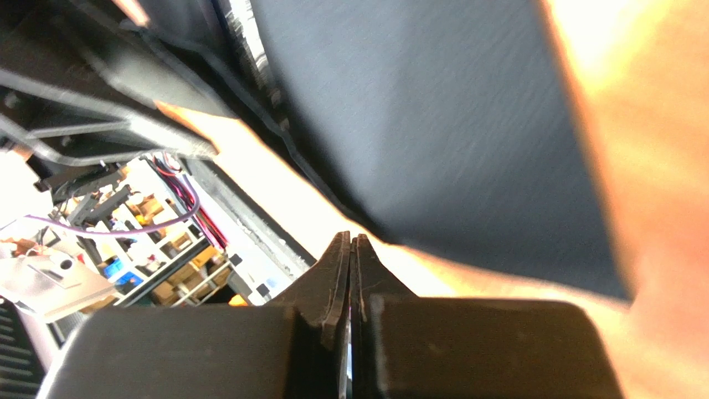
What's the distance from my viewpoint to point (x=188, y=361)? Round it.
About 3 centimetres.
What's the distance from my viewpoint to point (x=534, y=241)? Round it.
About 8 centimetres.
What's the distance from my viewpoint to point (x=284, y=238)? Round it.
About 32 centimetres.
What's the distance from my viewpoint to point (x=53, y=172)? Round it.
About 40 centimetres.
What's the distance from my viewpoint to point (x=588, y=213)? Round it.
About 7 centimetres.
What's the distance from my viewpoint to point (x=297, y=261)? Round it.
About 34 centimetres.
